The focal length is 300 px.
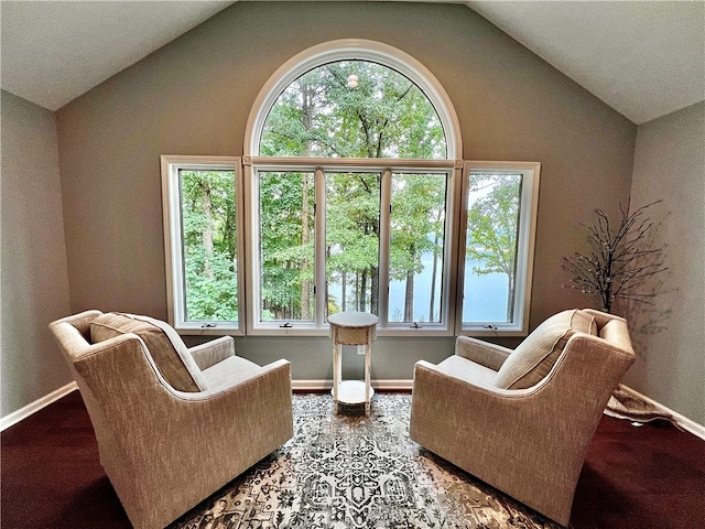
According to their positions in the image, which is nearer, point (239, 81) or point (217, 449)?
point (217, 449)

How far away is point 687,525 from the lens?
4.70 feet

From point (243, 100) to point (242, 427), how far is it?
7.68 feet

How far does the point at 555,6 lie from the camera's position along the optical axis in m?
1.94

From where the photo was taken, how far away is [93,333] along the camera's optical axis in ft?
4.43

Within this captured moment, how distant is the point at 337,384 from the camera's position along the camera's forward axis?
7.42 ft

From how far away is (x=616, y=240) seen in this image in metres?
2.40

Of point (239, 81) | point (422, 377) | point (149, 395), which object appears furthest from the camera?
point (239, 81)

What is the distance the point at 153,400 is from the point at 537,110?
3.20 meters

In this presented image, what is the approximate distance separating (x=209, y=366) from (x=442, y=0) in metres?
3.25

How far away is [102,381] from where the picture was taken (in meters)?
1.09

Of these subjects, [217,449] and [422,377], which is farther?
[422,377]

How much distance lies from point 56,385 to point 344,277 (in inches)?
97.8

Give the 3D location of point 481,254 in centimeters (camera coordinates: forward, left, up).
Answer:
(261, -114, 9)

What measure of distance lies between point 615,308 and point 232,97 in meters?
3.72

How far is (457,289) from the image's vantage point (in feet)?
8.42

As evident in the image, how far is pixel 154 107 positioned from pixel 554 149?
10.7 ft

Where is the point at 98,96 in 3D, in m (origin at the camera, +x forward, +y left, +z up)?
(2.33, 2.00, 1.32)

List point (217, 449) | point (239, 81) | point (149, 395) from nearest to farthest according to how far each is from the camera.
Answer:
point (149, 395) → point (217, 449) → point (239, 81)

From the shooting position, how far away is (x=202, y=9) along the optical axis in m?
2.17

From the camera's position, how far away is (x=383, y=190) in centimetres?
254

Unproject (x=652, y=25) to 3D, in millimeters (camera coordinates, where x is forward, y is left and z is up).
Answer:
(1764, -1790, 1422)

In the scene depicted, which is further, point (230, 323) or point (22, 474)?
point (230, 323)
